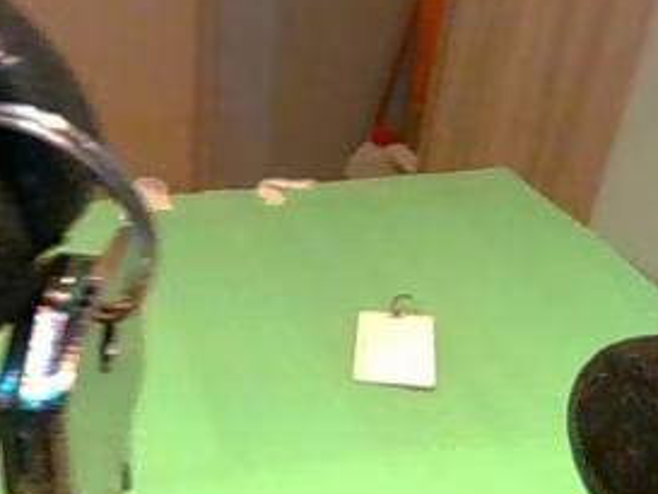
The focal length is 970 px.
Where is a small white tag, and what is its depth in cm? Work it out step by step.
Location: (394, 348)
Edge pixels: (355, 342), (435, 342)
Size in the image = 435 - 355 = 80 px
True size ≈ 5.4 cm
Distance = focal length * true size / size in the image = 970 * 5.4 / 80 = 65.5 cm
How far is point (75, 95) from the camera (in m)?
0.077
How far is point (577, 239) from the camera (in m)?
0.789
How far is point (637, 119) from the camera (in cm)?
74.4
